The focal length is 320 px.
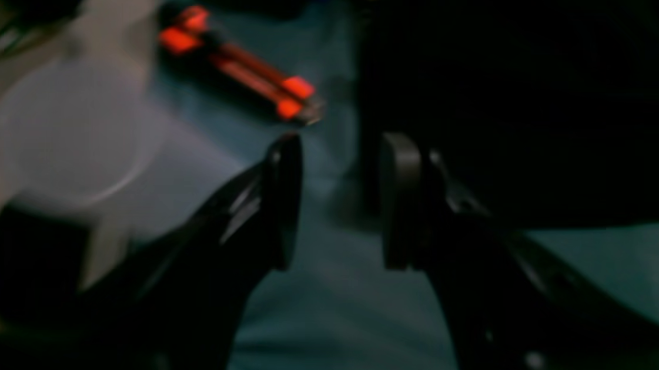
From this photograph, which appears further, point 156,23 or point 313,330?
point 156,23

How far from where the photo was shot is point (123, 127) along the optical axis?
0.894 ft

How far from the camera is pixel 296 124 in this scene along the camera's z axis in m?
0.271

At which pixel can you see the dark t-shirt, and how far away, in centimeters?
(555, 85), 27.8 centimeters

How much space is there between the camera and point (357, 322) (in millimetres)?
232

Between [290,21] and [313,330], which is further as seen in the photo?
[290,21]

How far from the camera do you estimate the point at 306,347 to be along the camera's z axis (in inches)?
9.00

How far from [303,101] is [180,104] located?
10.5 centimetres

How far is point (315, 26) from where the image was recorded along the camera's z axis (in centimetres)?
29.4

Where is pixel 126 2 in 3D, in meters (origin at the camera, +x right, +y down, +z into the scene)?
(-0.188, -0.170, 0.304)

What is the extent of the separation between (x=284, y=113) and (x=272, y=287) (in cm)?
13.8

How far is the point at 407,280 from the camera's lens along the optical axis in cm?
23.9

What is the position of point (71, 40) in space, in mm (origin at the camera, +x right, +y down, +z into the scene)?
(-229, -128, 294)

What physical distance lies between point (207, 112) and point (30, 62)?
164mm

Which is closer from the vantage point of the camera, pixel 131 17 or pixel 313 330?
pixel 313 330

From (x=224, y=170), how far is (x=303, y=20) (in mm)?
157

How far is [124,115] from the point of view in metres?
0.275

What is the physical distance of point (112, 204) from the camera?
255 mm
